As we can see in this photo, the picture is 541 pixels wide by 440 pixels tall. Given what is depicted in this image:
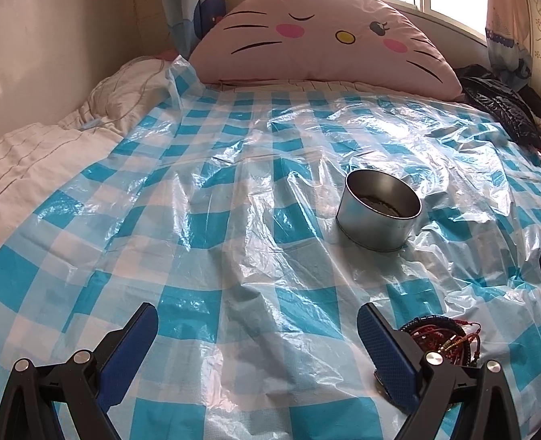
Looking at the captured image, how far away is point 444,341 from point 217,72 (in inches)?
36.72

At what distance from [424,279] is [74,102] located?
38.28 inches

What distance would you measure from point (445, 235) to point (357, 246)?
0.437 ft

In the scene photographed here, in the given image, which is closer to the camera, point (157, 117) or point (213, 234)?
point (213, 234)

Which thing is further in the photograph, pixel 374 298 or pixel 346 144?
pixel 346 144

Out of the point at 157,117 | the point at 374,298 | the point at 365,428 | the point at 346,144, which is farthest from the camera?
the point at 157,117

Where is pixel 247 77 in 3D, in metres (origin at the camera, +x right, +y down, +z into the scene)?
(-0.077, -0.517, 0.793)

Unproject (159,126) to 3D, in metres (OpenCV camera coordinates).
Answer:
(-0.242, -0.210, 0.481)

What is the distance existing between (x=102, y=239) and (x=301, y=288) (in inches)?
8.68

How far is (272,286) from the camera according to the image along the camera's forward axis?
21.1cm

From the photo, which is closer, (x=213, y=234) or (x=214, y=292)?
(x=214, y=292)

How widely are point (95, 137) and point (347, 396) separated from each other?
1.877 feet

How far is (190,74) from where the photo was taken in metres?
0.627

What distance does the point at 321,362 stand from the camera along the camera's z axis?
0.142m

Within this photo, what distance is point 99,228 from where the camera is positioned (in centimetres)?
23.8

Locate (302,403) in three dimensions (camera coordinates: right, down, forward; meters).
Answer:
(0.021, 0.111, 0.121)

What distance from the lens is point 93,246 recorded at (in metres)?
0.217

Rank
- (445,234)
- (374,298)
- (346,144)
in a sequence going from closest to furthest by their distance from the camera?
(374,298), (445,234), (346,144)

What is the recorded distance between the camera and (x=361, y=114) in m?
0.587

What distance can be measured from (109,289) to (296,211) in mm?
217

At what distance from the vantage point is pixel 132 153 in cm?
38.8

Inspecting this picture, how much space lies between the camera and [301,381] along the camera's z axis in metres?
0.131

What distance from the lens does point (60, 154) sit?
0.274m
